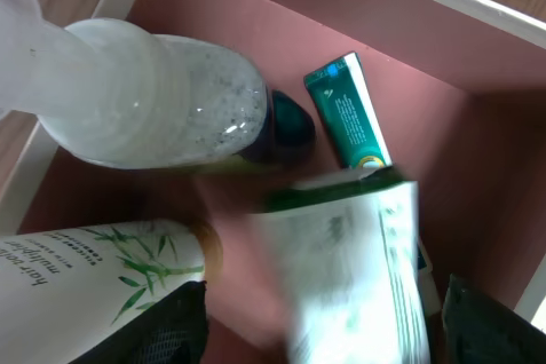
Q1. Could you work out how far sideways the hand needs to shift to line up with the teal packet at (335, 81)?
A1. 0.4 in to the right

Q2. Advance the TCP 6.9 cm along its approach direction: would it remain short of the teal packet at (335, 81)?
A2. Yes

